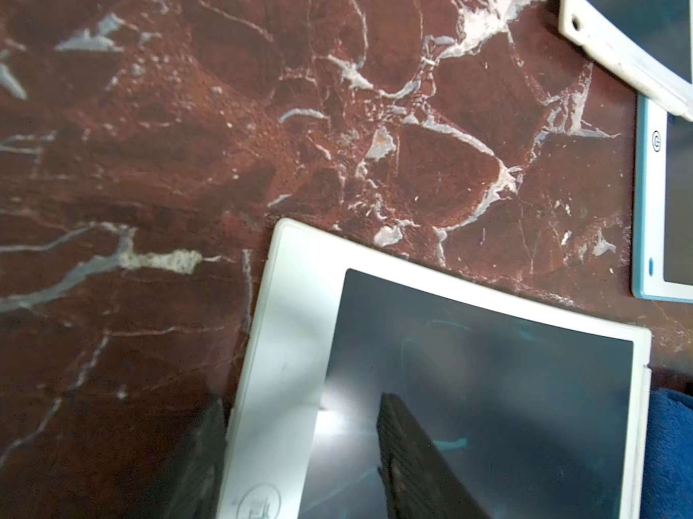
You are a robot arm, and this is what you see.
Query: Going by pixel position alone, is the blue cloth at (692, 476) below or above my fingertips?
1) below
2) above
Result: 1
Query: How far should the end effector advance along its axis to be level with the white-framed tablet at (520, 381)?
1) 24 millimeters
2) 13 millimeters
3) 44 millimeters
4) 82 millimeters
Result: 3
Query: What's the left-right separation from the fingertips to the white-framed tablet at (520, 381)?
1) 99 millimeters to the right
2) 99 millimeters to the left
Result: 1
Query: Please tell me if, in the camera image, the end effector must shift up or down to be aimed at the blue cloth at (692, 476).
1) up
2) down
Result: 2
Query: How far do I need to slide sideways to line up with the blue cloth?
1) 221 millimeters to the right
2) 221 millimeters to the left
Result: 1
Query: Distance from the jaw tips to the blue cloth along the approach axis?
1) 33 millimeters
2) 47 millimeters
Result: 2
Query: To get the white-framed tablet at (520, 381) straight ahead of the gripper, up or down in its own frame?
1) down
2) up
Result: 1
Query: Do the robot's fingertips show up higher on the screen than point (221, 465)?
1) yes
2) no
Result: 1
